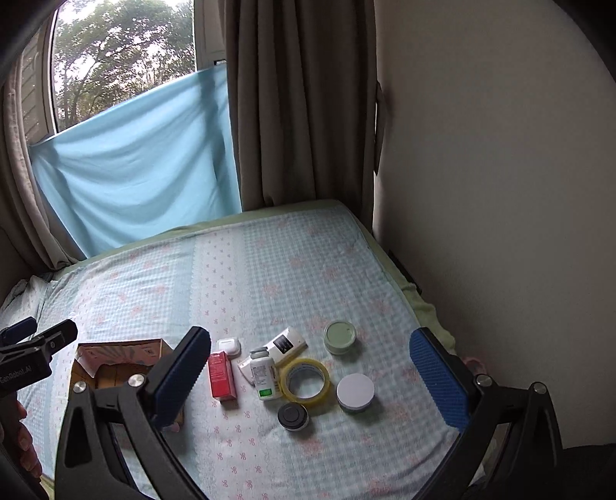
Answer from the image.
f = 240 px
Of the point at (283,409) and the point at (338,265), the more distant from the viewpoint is the point at (338,265).
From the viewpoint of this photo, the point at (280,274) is 26.0 inches away.
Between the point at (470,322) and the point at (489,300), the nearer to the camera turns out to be the point at (489,300).
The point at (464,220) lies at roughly 20.8 inches from the camera.
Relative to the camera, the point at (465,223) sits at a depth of 20.6 inches.
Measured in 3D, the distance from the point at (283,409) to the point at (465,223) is 24.3 inches.
